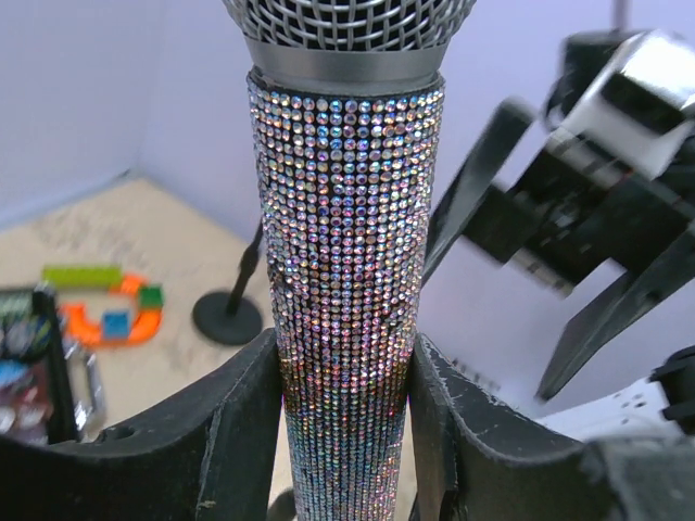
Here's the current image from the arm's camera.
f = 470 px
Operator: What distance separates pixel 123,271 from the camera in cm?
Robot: 73.0 cm
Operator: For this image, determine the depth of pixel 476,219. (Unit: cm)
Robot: 30.7 cm
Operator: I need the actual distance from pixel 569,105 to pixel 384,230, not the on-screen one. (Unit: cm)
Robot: 26.6 cm
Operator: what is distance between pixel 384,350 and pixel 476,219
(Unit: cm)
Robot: 21.4 cm
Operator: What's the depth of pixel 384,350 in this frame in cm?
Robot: 11.3 cm
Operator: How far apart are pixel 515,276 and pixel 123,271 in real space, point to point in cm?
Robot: 61.9 cm
